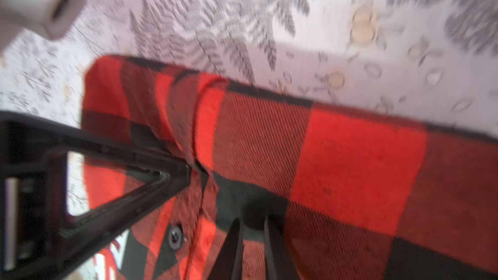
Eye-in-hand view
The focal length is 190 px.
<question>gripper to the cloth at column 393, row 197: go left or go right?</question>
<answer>Right</answer>
